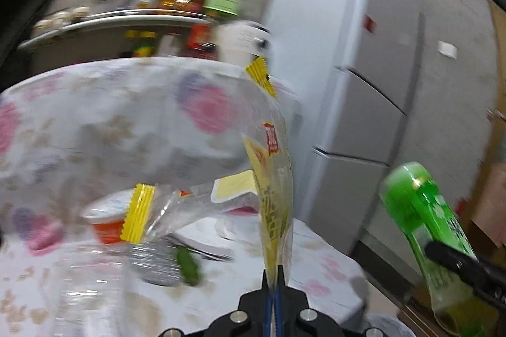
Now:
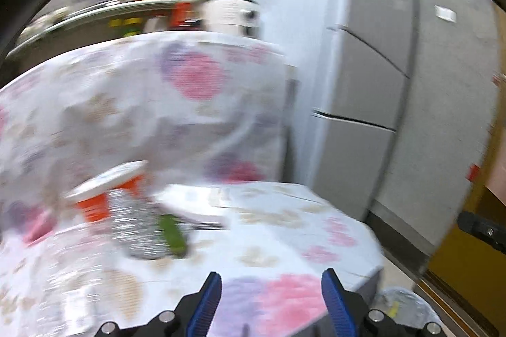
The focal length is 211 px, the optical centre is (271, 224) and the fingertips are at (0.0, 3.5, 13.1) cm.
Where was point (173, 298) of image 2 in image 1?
[190, 323]
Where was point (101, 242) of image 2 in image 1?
[117, 265]
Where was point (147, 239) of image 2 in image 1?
[162, 267]
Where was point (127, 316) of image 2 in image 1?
out of view
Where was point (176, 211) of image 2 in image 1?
[188, 242]
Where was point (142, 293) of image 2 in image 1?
[160, 317]
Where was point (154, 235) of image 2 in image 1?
[168, 263]
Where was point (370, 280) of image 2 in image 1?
[358, 312]
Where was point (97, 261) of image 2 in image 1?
[114, 283]
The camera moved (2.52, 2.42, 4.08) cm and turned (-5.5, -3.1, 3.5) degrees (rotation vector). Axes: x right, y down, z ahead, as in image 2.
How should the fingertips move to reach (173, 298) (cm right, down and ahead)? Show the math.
Same point in image 1: (190, 323)
Lens distortion: significant, but it mostly cancels in the depth
With the camera's turn undone = (190, 323) rotated by (5.5, 3.1, -3.5) degrees = (211, 302)
Disparity in x = 211 - 173 = 38 px
Pixels from centre = 211 - 271 = -60 px
Depth = (focal length × move right - pixels from centre × move ahead) / disparity = (211 × 2.52 - (-60) × 4.08) / 38 = (531.72 - (-244.8)) / 38 = 776.52 / 38 = 20.4 cm
Right of the camera ≈ -10.8 cm
Down from the camera ≈ 8.1 cm
Offset = (right, down, depth) - fingertips = (-10.8, 8.1, 20.4) - (0.0, 3.5, 13.1) = (-10.8, 4.6, 7.3) cm
Would the fingertips close on that exact spot? no
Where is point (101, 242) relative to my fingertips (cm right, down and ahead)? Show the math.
Same point in image 1: (117, 265)
Lens distortion: too large to triangulate
Depth by eye ≈ 23.4 cm
Right of the camera ≈ -24.9 cm
Down from the camera ≈ 2.6 cm
Offset = (right, down, depth) - fingertips = (-24.9, 2.6, 23.4) - (0.0, 3.5, 13.1) = (-24.9, -0.9, 10.3) cm
Would the fingertips close on that exact spot? no
